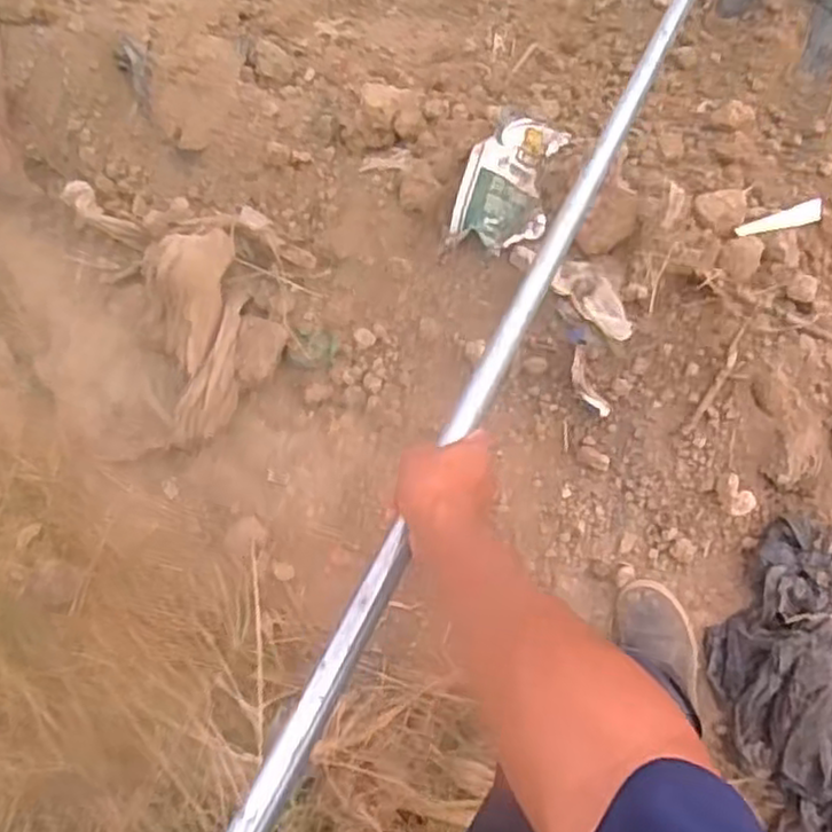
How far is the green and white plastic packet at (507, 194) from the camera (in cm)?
117.8
